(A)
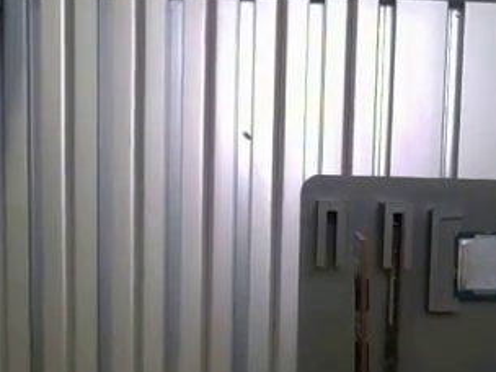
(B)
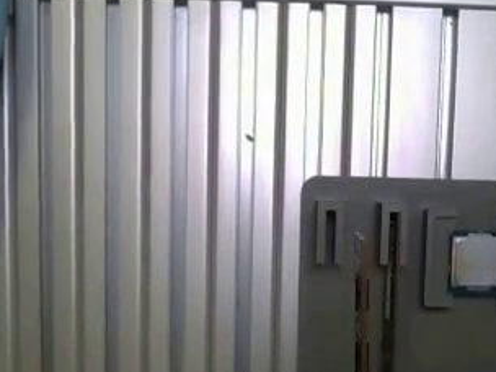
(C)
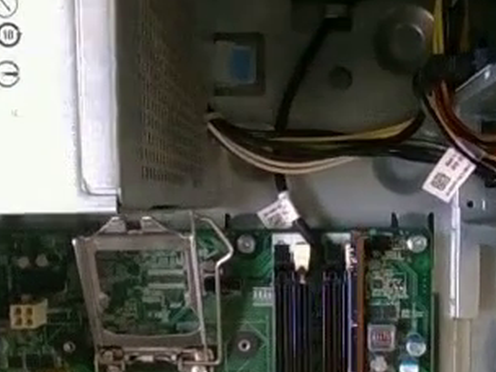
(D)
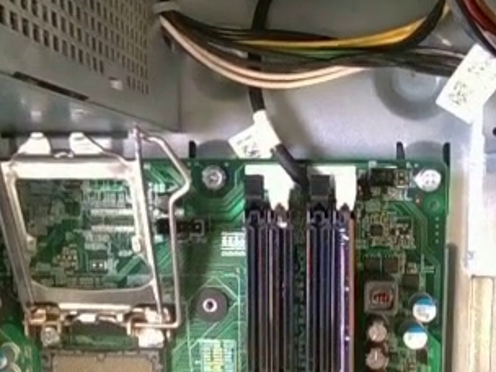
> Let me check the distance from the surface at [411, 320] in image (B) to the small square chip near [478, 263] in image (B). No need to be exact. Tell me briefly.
Approximately 5 centimetres.
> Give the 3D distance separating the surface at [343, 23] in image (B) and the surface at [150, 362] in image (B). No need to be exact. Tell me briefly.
Looks like 23 centimetres.
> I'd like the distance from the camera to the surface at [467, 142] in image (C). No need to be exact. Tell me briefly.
Around 23 centimetres.
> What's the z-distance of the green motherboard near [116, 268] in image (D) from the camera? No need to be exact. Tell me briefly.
22 centimetres from the camera.
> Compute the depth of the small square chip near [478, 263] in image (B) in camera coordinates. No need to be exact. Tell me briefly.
Looks like 36 centimetres.
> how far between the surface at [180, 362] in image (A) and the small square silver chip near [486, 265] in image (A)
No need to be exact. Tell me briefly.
Around 19 centimetres.
